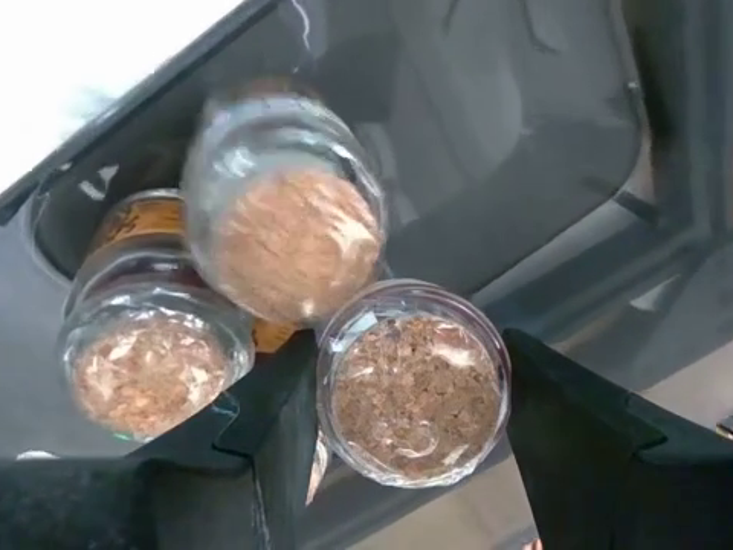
camera-to-point x=442, y=394 distance: 4 inches
point x=445, y=342 z-depth: 4 inches
point x=60, y=164 distance to camera: 5 inches
spatial distance point x=445, y=342 to point x=506, y=130: 4 inches
